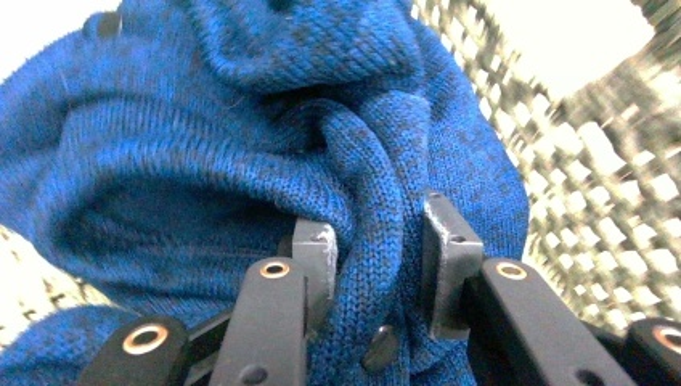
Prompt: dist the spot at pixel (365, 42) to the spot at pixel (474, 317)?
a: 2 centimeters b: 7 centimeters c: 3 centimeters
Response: b

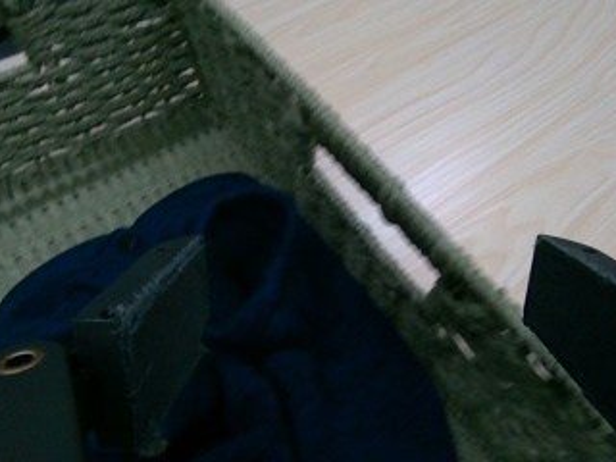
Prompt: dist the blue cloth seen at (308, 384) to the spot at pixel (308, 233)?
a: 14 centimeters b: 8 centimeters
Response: b

